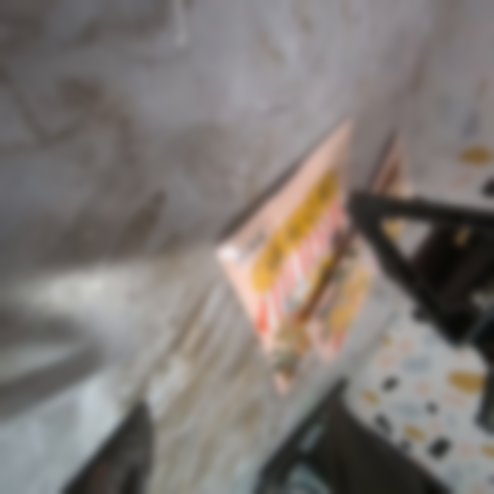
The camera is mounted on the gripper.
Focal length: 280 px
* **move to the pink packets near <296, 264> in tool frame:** 0.035 m to the right, 0.003 m up, 0.094 m forward
